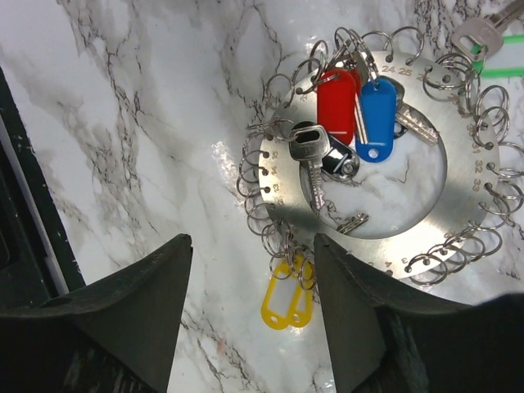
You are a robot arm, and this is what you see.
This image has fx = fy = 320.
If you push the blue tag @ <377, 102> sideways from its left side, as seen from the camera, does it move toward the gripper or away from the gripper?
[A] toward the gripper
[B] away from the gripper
[B]

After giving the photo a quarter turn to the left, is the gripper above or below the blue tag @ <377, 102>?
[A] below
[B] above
[A]

